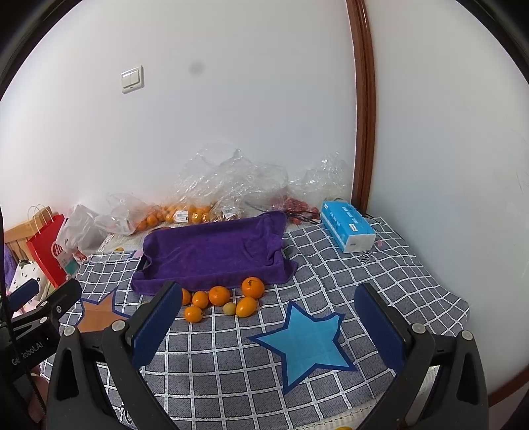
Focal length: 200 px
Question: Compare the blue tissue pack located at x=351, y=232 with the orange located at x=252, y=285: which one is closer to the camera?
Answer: the orange

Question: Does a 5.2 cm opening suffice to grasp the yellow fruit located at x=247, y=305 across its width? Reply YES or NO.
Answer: YES

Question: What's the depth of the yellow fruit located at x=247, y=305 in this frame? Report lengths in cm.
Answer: roughly 33.2 cm

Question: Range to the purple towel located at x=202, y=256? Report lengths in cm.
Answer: roughly 47.8 cm

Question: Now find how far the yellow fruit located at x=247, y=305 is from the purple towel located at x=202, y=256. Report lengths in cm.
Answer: roughly 20.1 cm

